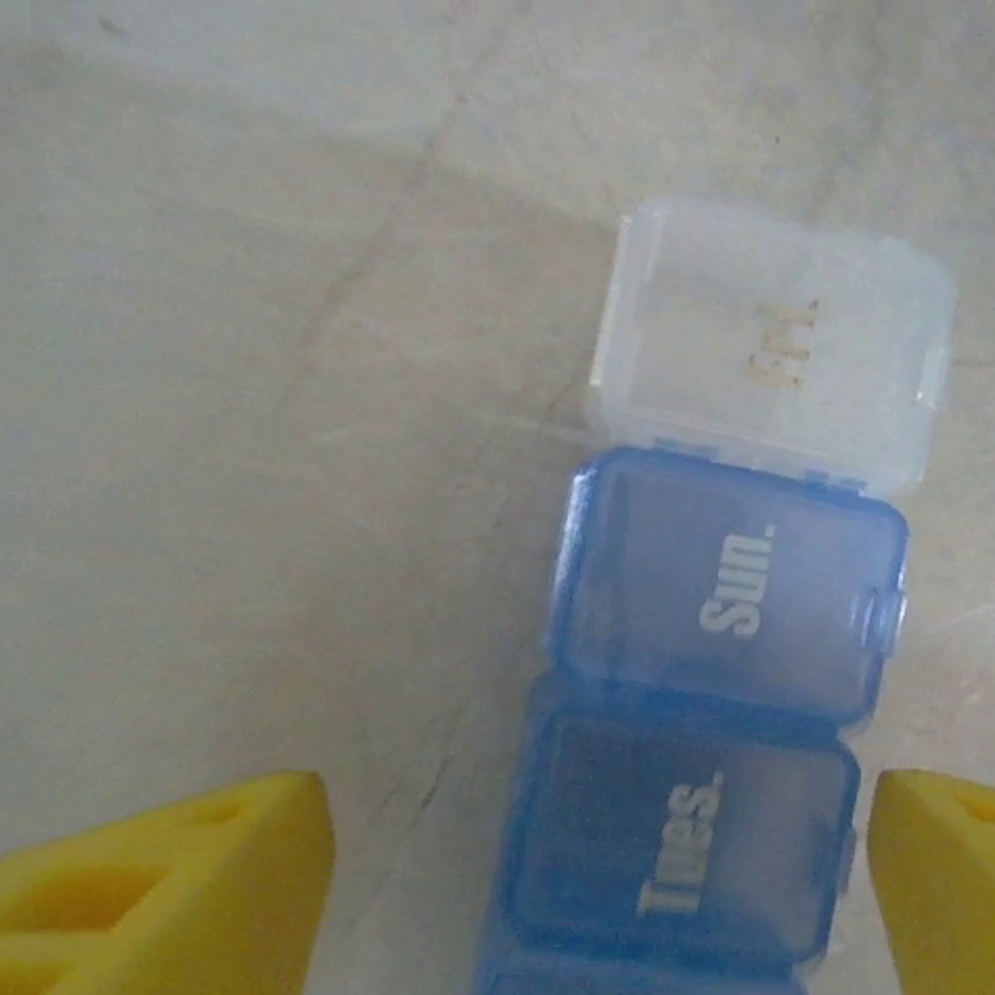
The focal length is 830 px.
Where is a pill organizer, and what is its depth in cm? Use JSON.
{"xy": [681, 822], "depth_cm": 9.3}
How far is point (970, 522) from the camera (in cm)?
12.0
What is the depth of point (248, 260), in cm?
10.6
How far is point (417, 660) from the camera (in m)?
0.109
